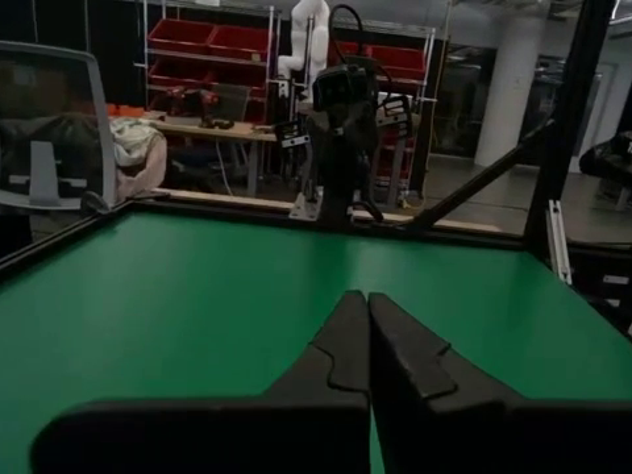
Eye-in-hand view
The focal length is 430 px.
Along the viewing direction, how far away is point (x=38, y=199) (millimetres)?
1845 mm

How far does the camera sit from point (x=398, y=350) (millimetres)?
74 mm

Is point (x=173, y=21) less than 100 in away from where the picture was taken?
no

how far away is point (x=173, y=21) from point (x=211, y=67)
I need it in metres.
0.491 m

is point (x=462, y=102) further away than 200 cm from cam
yes

